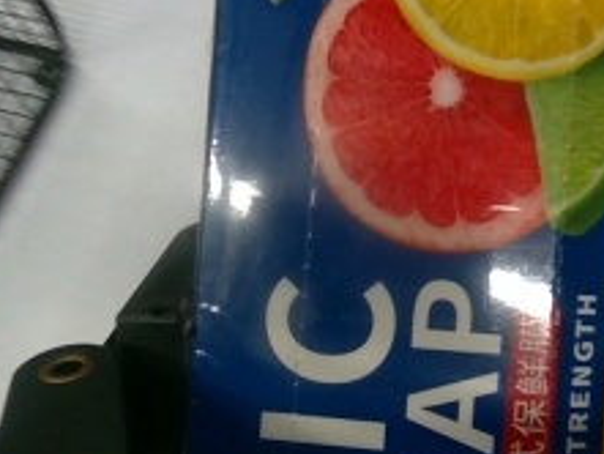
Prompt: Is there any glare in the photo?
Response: Yes, bright reflections show on the shiny surface of the box.

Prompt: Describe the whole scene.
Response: A glossy blue box printed with citrus slices and large white letters fills the right side of the view, turned so its text runs sideways. Dark gripper parts show at the lower left, and a black mesh object sits at the upper left against a pale background.

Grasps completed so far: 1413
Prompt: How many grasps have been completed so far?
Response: So far, 1413 grasps have been completed.

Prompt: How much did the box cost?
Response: Can't tell from the photo.

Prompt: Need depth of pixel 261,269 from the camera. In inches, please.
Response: ~2.4 in

